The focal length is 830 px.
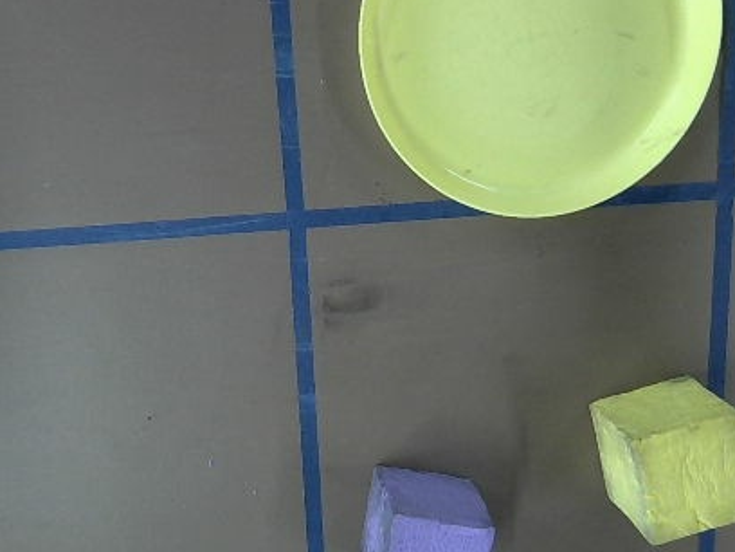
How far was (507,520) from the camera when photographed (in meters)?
0.502

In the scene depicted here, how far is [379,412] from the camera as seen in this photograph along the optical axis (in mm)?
482

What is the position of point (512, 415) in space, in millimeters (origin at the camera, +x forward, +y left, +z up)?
(490, -84, -81)

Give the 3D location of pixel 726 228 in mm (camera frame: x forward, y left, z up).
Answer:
(481, -198, 26)

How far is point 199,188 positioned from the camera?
44.8 cm

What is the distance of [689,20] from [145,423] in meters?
0.363

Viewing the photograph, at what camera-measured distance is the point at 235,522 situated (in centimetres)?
48.6

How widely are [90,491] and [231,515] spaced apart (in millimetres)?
84

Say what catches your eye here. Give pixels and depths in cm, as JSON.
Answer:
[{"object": "yellow block", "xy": [674, 457], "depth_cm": 43.8}, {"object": "lavender-purple block", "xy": [429, 545], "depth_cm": 43.1}, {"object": "yellow plate", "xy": [539, 42], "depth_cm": 44.7}]

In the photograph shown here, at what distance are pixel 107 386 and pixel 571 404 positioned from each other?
268 millimetres

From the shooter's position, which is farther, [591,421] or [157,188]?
[591,421]

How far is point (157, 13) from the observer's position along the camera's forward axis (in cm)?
42.9

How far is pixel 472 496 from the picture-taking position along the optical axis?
469mm

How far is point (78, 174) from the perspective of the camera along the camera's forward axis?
44.0 centimetres

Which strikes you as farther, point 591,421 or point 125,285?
point 591,421

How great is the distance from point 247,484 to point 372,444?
0.077m

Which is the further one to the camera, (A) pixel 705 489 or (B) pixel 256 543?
(B) pixel 256 543

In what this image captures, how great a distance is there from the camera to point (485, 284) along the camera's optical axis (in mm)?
473
